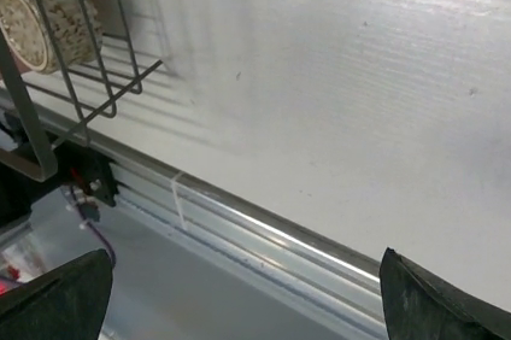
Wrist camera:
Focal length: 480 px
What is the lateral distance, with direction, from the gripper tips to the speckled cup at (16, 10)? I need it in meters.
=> The left/right displacement of the speckled cup at (16, 10) relative to the tool tip is 0.160 meters to the left.
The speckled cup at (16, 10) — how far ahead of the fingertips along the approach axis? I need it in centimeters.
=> Depth-wise, along the approach, the speckled cup at (16, 10) lies in front of the fingers by 21.8 centimeters.
